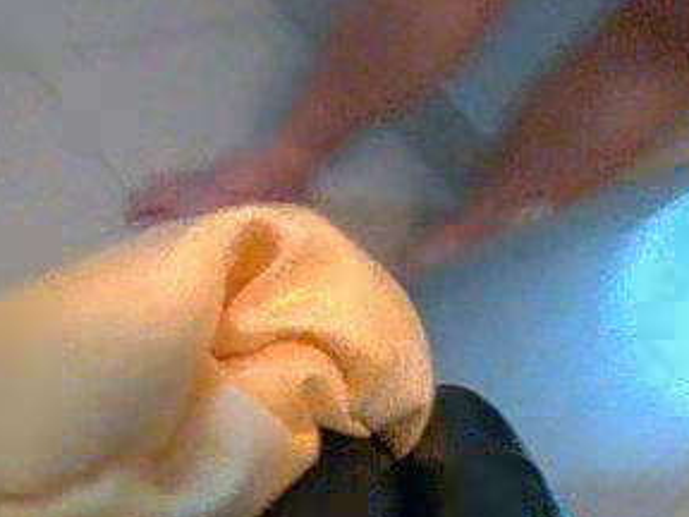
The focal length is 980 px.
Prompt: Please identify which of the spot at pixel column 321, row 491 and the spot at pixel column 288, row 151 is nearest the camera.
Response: The spot at pixel column 321, row 491.

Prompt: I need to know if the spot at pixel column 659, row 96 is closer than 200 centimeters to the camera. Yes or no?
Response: Yes.

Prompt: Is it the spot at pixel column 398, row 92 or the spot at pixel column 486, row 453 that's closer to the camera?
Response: The spot at pixel column 486, row 453.

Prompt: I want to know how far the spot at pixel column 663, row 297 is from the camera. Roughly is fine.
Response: Roughly 17 centimeters.

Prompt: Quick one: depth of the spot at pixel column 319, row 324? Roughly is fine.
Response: Roughly 7 centimeters.

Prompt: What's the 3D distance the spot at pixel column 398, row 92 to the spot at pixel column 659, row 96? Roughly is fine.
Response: Roughly 26 centimeters.

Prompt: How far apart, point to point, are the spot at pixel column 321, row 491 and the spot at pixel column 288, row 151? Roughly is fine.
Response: Roughly 102 centimeters.

